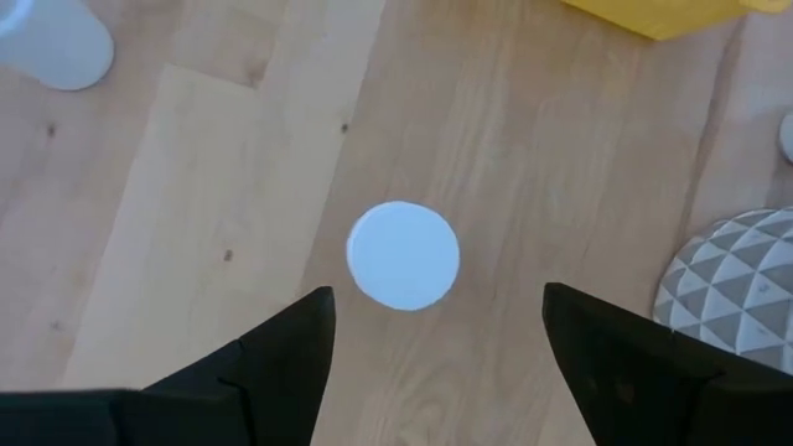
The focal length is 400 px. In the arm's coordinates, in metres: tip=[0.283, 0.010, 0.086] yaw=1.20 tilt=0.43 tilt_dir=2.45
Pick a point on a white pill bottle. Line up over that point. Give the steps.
White pill bottle: pixel (56, 41)
Where the gripper would land: (420, 288)
Offset right in the image ≈ -0.142 m
Offset up in the image ≈ 0.098 m
Image right, in the arm's axes = (cos(yaw), sin(yaw)) = (cos(1.20), sin(1.20)) = (0.362, 0.932)
Image up, in the arm's axes = (-sin(yaw), cos(yaw)) = (-0.932, 0.362)
Move = offset right × image right + offset up × image up = -0.142 × (0.362, 0.932) + 0.098 × (-0.932, 0.362) = (-0.143, -0.097) m
New position = tip + move = (0.283, 0.010) + (-0.143, -0.097) = (0.140, -0.087) m
Length of the move = √((-0.143)² + (-0.097)²) = 0.173 m
Lined up already (within 0.02 m)? 0.173 ≥ 0.02, so no
